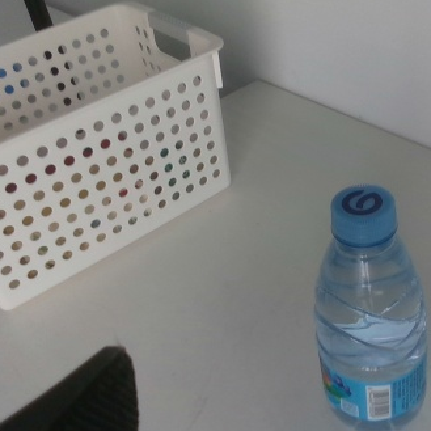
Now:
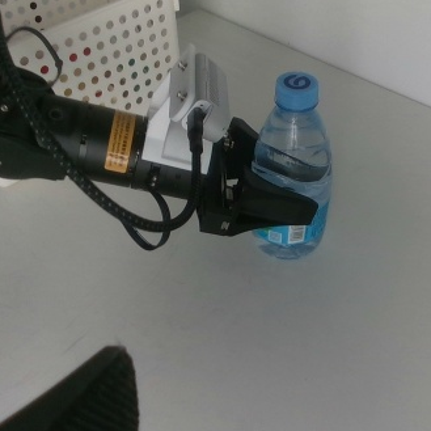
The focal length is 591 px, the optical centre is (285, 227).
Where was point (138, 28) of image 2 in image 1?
[171, 111]
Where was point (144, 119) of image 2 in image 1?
moved
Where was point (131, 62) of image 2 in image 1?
[164, 152]
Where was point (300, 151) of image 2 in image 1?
[375, 297]
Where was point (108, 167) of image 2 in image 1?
moved
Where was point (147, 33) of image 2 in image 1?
[183, 117]
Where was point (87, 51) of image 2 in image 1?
[104, 144]
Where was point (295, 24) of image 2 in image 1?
[371, 95]
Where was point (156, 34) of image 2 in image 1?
[194, 118]
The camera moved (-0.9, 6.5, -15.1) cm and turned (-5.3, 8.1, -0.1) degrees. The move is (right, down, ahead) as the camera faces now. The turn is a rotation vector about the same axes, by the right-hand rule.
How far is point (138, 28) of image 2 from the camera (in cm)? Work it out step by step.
Same point in image 1: (171, 111)
Lens distortion: small
Corrected for the turn = (171, 111) rotated by (5.3, -8.1, 0.1) degrees = (78, 47)
Parallax in x = 78 - 138 = -60 px
Pixels from centre = 78 - 285 = -207 px
Depth = (focal length × move right - pixels from centre × move ahead) / parallax = (591 × (-0.9) - (-207) × (-15.1)) / (-60) = (-531.9 - 3125.7) / (-60) = -3657.6 / (-60) = 61.0 cm
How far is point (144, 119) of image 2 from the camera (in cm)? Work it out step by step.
Same point in image 1: it moved, so can't triangulate
Estimated depth ≈ 39.9 cm
